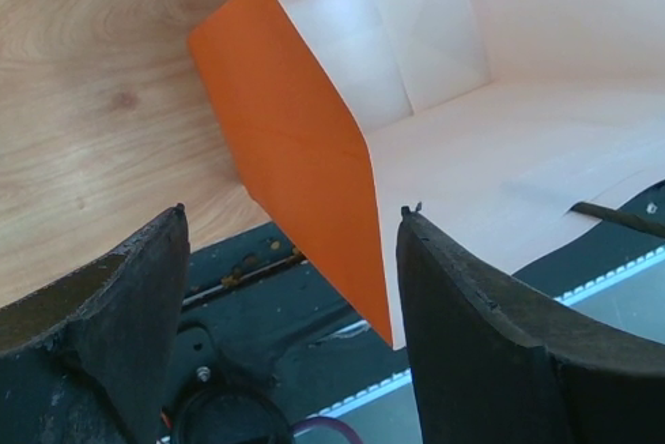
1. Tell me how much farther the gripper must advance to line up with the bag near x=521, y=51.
I'd say 219 millimetres.
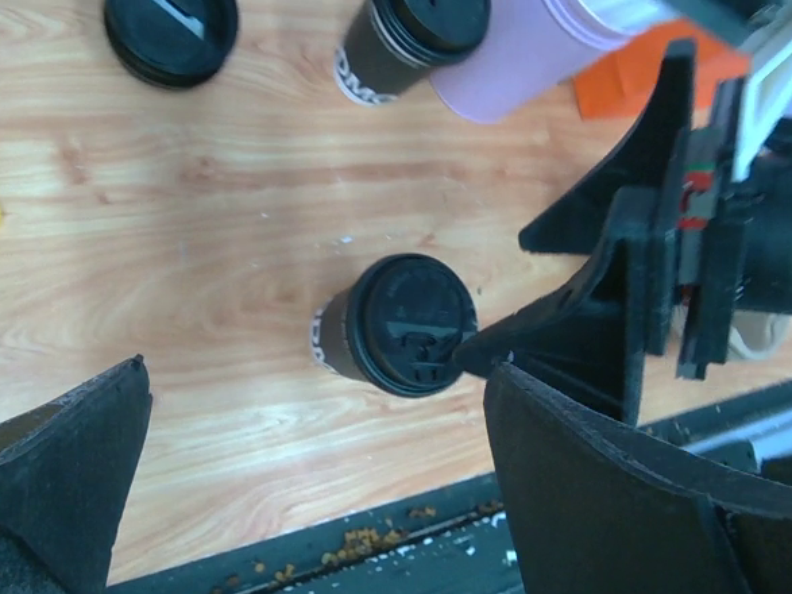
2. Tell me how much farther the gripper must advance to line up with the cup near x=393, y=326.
I'd say 129 millimetres.
